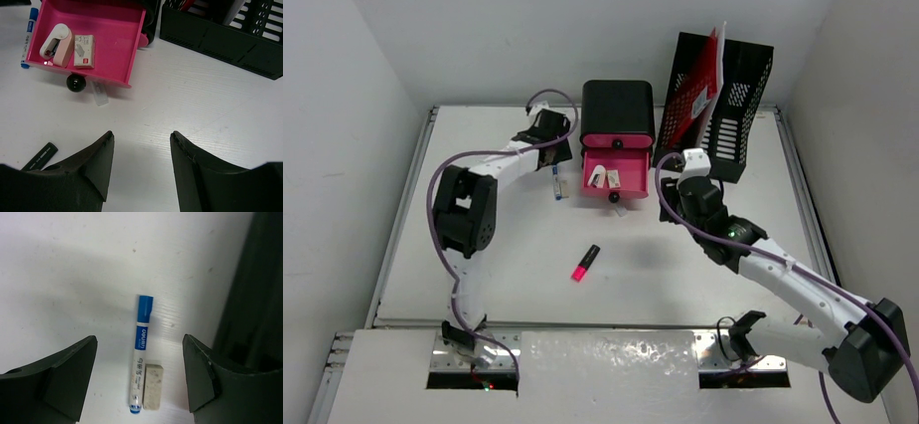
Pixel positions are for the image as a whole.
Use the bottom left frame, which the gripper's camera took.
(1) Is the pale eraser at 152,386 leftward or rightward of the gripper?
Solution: right
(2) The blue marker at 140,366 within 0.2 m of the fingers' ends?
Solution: Yep.
